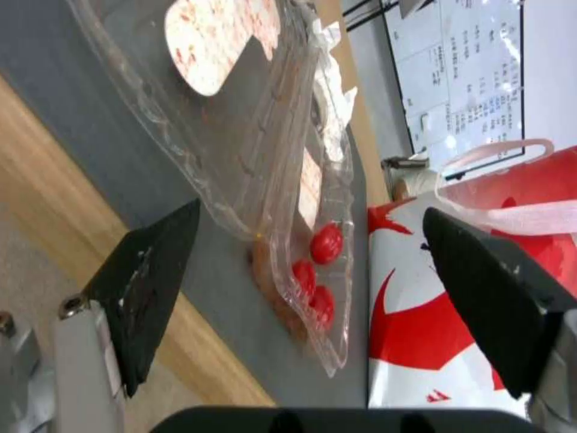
Would point (461, 74) be more than 1000 mm from the camera in this shot? Answer yes or no.
=> yes
Would point (267, 141) be more than 500 mm from the camera in this shot? Answer yes or no.
=> no
Would point (531, 246) be more than 700 mm from the camera in this shot? Answer yes or no.
=> no
Would point (267, 87) be more than 100 mm from the camera in this shot? Answer yes or no.
=> yes
